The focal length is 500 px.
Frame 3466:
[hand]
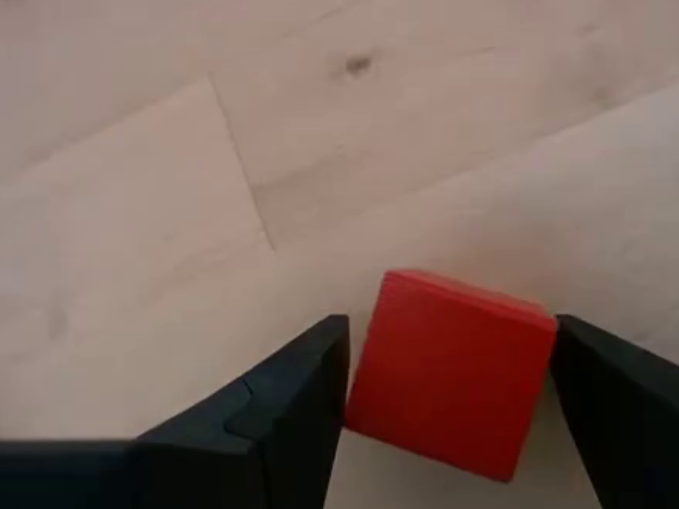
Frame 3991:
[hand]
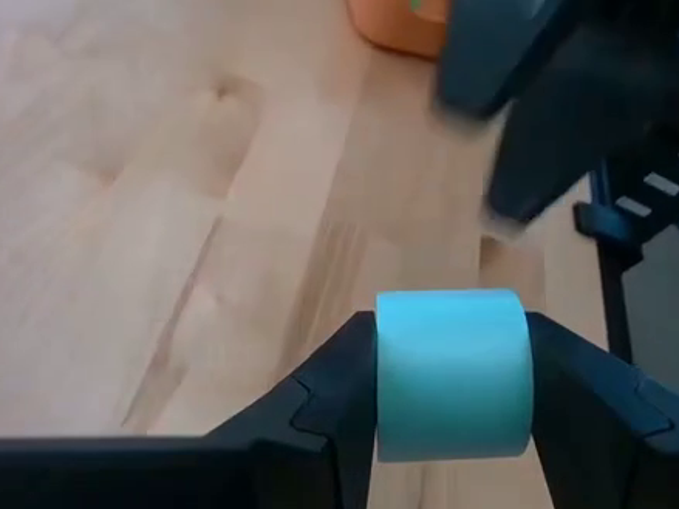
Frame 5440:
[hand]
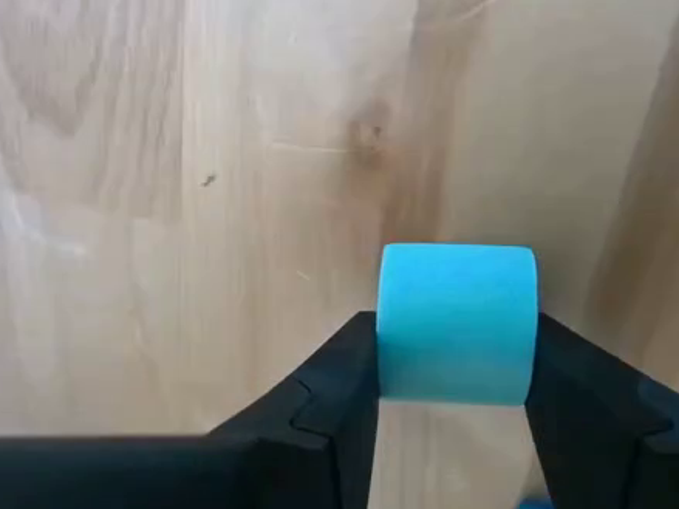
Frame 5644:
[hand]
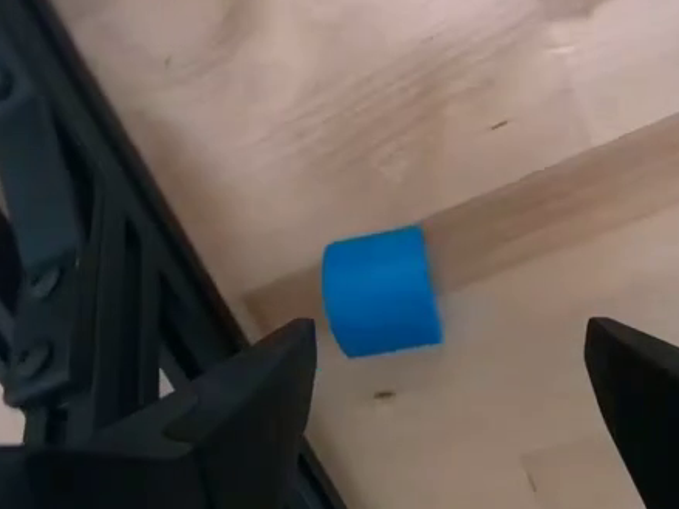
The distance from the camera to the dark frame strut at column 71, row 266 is 13.0 cm.
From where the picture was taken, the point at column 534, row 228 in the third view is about 9.9 cm away.
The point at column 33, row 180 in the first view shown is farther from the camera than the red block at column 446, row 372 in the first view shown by 5.6 cm.
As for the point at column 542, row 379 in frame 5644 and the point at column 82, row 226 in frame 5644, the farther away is the point at column 542, row 379 in frame 5644.
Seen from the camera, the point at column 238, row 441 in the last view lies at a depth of 7.3 cm.
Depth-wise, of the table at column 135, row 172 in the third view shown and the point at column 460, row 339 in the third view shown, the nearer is the point at column 460, row 339 in the third view shown.
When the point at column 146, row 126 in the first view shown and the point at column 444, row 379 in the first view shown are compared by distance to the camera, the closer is the point at column 444, row 379 in the first view shown.
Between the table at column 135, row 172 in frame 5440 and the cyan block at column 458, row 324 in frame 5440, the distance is 7.8 cm.
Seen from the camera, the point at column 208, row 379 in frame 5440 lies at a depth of 13.3 cm.
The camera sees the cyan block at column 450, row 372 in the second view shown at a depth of 9.0 cm.
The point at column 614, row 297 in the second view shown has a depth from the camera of 30.6 cm.
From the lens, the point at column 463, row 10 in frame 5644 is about 13.2 cm away.
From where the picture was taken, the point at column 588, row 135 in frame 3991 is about 12.5 cm away.
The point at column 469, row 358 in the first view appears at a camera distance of 7.9 cm.
